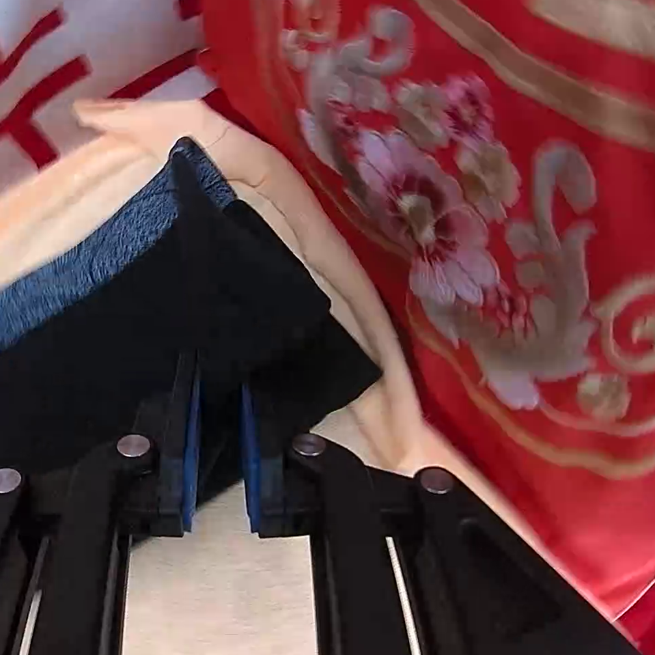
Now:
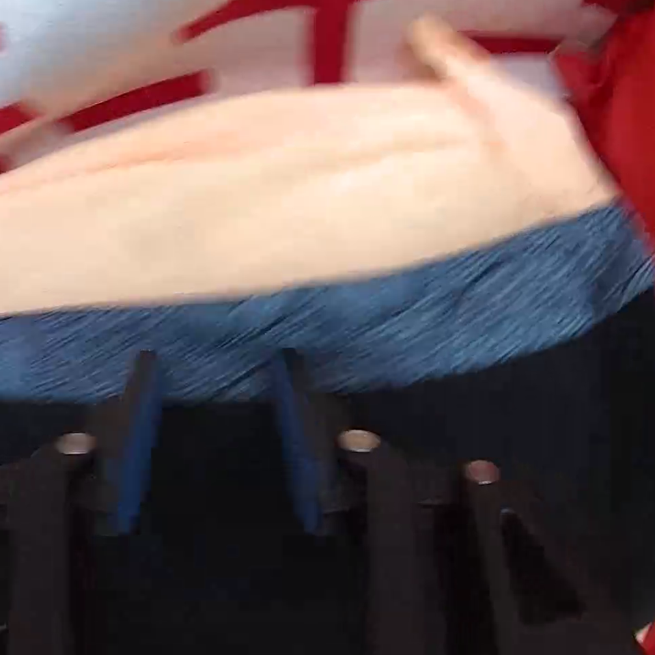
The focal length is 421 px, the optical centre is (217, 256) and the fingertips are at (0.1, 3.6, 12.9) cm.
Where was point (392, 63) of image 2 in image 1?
[79, 134]
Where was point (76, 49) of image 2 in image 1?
out of view
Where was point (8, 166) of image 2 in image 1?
out of view
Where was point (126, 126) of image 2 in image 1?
out of view
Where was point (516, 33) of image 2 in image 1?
[152, 66]
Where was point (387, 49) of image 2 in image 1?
[71, 128]
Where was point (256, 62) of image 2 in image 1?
[5, 171]
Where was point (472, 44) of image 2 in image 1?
[116, 99]
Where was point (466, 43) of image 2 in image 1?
[110, 101]
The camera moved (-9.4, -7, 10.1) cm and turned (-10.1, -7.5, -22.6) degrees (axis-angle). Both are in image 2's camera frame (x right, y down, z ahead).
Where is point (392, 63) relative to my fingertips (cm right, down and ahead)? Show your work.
Match in image 1: (79, 134)
Lens distortion: too large to triangulate
Estimated depth ≈ 16.3 cm
Right of the camera ≈ 7.8 cm
Down from the camera ≈ -8.7 cm
Offset = (right, down, depth) - fingertips = (7.8, -8.7, 16.3) - (0.1, 3.6, 12.9) = (7.7, -12.3, 3.4) cm
If I closed now, would that point be between the fingertips? no
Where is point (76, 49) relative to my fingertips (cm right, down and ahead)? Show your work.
Match in image 1: out of view, so can't triangulate
Estimated depth ≈ 14.2 cm
Right of the camera ≈ -5.5 cm
Down from the camera ≈ -8.0 cm
Offset = (right, down, depth) - fingertips = (-5.5, -8.0, 14.2) - (0.1, 3.6, 12.9) = (-5.6, -11.6, 1.3) cm
If I closed now, would that point be between the fingertips? no
